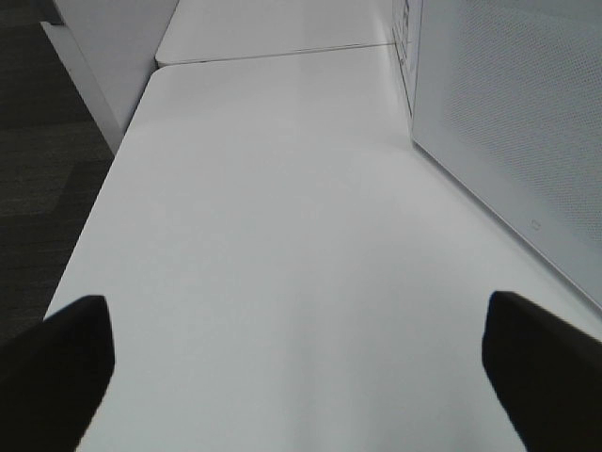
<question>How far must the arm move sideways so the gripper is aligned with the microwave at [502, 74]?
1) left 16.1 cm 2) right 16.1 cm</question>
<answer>2) right 16.1 cm</answer>
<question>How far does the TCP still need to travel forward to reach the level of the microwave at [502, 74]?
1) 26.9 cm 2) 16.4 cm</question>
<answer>1) 26.9 cm</answer>
